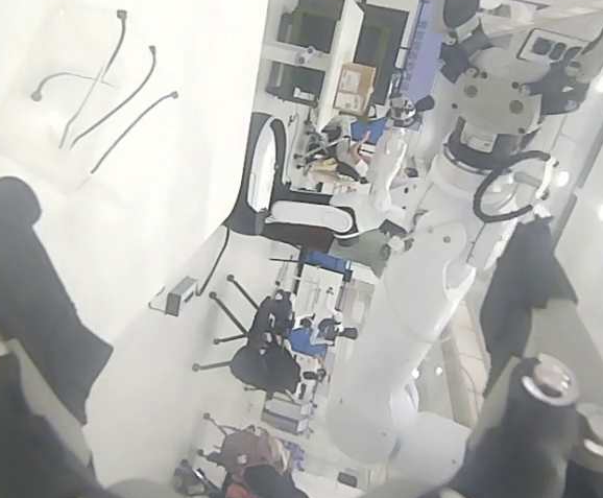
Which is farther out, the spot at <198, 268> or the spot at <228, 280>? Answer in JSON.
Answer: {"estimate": "spot at <228, 280>"}
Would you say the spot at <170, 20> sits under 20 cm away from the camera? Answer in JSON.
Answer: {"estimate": false}
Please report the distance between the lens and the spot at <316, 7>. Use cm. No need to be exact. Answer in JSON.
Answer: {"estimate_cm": 279}
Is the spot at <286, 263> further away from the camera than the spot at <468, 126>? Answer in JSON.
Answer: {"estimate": true}
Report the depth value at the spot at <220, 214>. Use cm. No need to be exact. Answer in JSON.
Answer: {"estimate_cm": 67}
